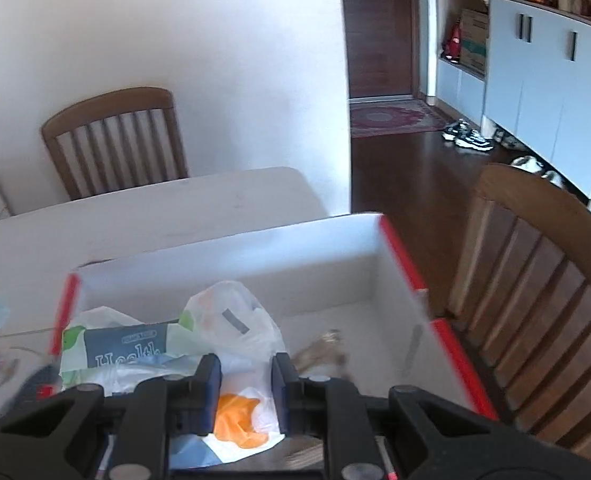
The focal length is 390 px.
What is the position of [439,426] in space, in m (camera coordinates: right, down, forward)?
(0.032, 0.040, 0.075)

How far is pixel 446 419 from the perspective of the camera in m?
0.075

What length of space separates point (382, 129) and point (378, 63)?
669 millimetres

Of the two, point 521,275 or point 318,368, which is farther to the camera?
point 521,275

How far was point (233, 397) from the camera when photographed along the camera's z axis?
0.408 feet

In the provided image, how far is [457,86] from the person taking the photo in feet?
8.066

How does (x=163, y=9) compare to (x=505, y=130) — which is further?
(x=505, y=130)

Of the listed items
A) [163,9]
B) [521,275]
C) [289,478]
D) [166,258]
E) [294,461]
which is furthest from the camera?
[163,9]

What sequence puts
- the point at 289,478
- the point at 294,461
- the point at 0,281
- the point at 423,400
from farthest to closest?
1. the point at 0,281
2. the point at 294,461
3. the point at 423,400
4. the point at 289,478

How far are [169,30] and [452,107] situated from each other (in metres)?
2.237

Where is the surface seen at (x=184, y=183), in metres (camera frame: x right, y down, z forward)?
(-0.178, -0.093, 0.618)

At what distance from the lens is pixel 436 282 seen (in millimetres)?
1445

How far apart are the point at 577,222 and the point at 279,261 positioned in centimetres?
43.6

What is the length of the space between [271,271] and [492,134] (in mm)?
2459

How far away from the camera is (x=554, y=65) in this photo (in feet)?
4.916

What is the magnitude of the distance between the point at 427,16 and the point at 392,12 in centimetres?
26.5

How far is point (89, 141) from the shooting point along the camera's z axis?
112.8 centimetres

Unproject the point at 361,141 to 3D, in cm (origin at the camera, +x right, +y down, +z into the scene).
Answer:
(42.1, -61.2, 239.2)

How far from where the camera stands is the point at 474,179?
6.607 ft

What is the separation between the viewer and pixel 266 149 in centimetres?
131.3

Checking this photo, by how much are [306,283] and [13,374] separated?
340 mm

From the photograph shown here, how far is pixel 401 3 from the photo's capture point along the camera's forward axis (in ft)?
8.194
